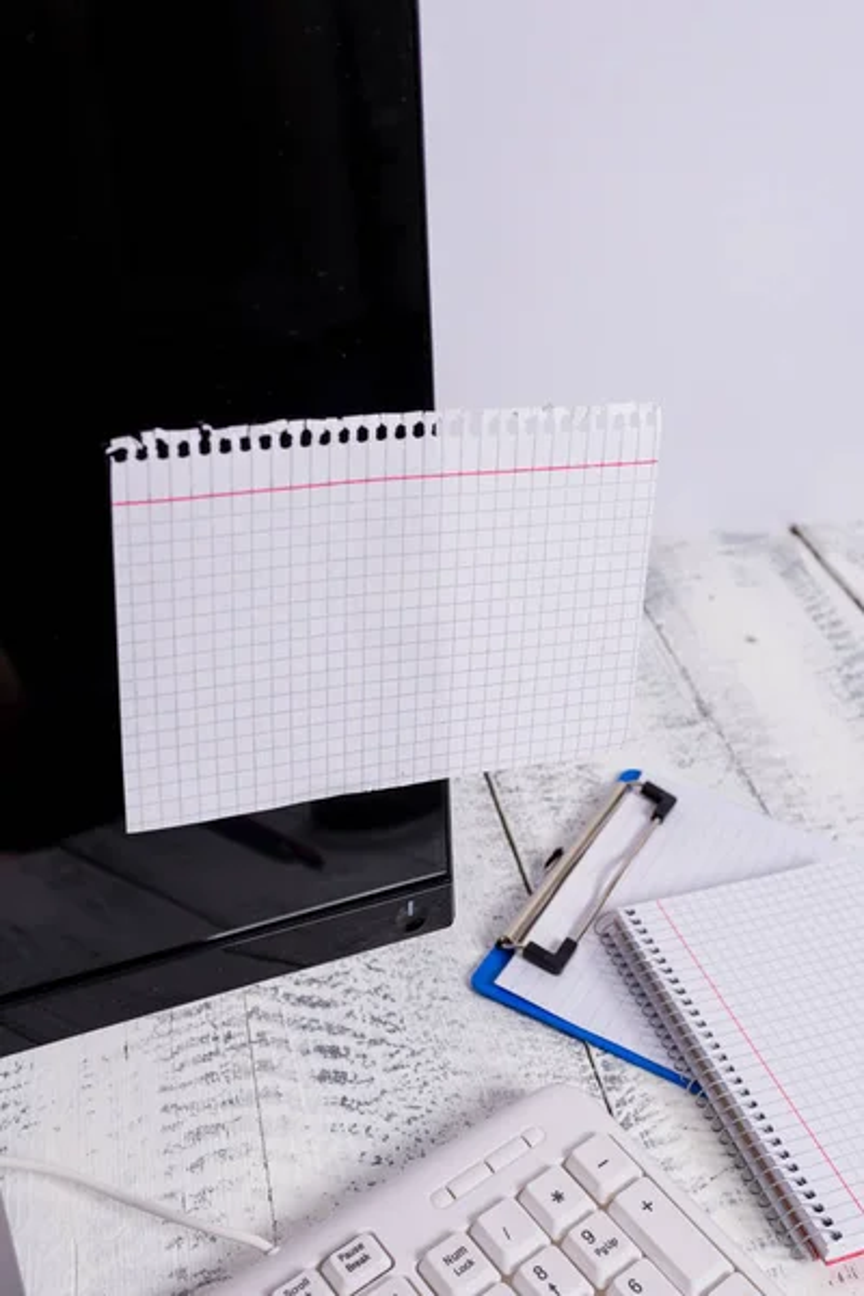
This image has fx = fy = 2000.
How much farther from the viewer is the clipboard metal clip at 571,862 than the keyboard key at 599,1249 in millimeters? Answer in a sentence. The camera's distance to the clipboard metal clip at 571,862 is greater than its distance to the keyboard key at 599,1249 by 160 millimetres.
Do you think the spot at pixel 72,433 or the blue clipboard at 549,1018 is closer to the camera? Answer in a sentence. Looking at the spot at pixel 72,433 and the blue clipboard at 549,1018, what sits nearer the lens is the spot at pixel 72,433.
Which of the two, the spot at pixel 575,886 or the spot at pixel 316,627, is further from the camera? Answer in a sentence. In terms of distance to the camera, between the spot at pixel 575,886 and the spot at pixel 316,627 the larger belongs to the spot at pixel 575,886.
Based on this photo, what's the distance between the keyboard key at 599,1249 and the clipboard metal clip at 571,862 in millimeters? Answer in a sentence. The Euclidean distance from the keyboard key at 599,1249 to the clipboard metal clip at 571,862 measures 183 millimetres.
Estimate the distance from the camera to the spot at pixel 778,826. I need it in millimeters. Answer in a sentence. From the viewpoint of this photo, the spot at pixel 778,826 is 738 millimetres away.
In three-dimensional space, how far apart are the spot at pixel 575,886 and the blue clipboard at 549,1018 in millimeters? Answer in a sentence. The segment joining the spot at pixel 575,886 and the blue clipboard at 549,1018 has a length of 65 millimetres.
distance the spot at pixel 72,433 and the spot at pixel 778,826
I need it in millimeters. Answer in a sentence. As the crow flies, the spot at pixel 72,433 to the spot at pixel 778,826 is 333 millimetres.
